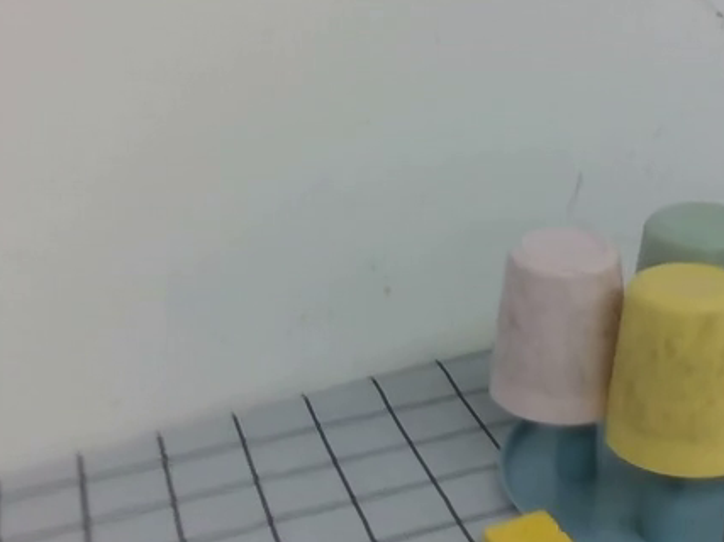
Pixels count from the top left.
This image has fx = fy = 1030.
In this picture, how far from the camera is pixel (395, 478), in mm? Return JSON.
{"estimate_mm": 583}
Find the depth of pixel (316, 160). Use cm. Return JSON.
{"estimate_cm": 61.3}
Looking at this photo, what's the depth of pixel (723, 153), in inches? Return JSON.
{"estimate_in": 28.8}
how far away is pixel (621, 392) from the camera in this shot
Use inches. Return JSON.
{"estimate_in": 18.7}
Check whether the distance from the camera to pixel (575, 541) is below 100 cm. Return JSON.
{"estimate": true}
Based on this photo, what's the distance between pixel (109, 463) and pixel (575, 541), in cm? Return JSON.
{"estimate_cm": 27.6}
